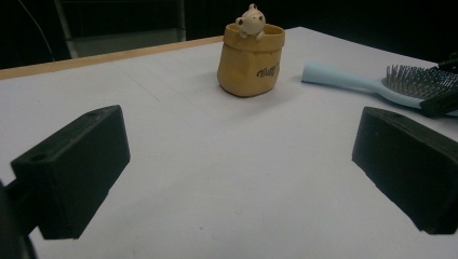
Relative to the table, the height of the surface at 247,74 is 33 mm.
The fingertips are 85 mm off the table.
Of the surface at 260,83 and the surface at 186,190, the surface at 186,190 is lower.
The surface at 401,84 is 22 mm above the table.
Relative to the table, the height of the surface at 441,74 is 36 mm.
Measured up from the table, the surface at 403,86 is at 21 mm.
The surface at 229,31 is 76 mm above the table.
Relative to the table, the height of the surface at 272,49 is 61 mm.
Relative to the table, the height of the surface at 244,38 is 73 mm.
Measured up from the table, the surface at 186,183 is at 0 mm.
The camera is 144 mm above the table.
